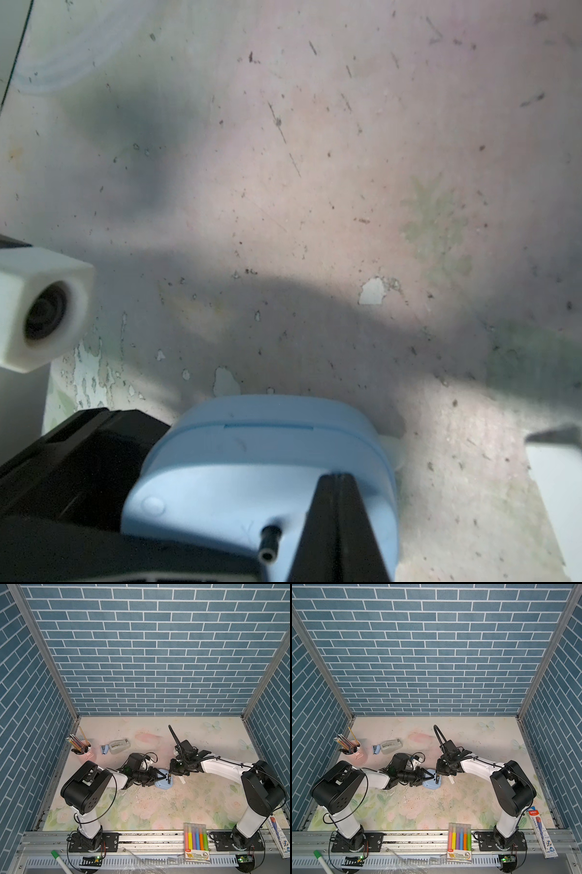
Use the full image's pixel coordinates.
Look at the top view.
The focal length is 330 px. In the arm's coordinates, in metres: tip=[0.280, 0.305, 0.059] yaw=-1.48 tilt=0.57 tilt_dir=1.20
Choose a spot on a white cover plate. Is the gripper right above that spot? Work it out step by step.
White cover plate: at (574, 503)
Spot straight below the gripper: (385, 412)
Gap right in the image ≈ 0.064 m
Gap up in the image ≈ -0.011 m
Image right, in the arm's axes = (cos(yaw), sin(yaw)) = (cos(-1.48), sin(-1.48)) = (0.091, -0.996)
Image up, in the arm's axes = (-sin(yaw), cos(yaw)) = (0.996, 0.091)
Move = gap right · image right + gap up · image up = 0.064 · (0.091, -0.996) + (-0.011) · (0.996, 0.091) = (-0.005, -0.065) m
Goal = tip + move = (0.280, 0.305) + (-0.005, -0.065) = (0.275, 0.240) m
Length of the move = √((-0.005)² + (-0.065)²) = 0.065 m
Lined up (within 0.02 m)? 0.065 ≥ 0.02, so no
